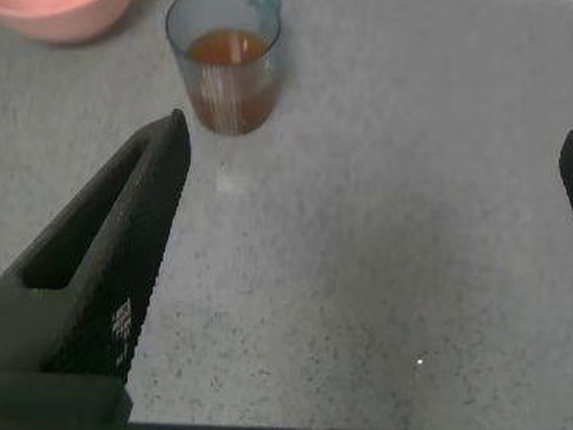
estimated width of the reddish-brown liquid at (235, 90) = 0.07 meters
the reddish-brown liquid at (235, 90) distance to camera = 0.39 meters
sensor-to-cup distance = 0.42 meters
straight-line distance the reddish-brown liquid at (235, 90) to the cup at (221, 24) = 0.06 meters
